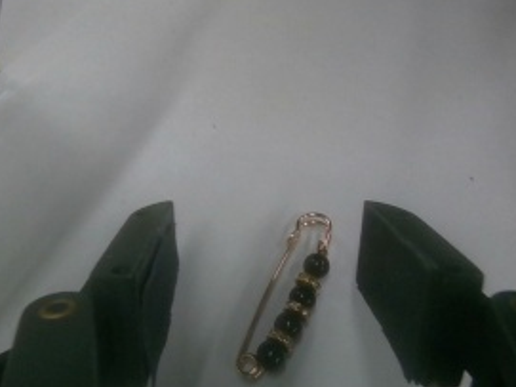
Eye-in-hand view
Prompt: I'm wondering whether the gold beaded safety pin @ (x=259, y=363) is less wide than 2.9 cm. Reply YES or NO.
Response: YES.

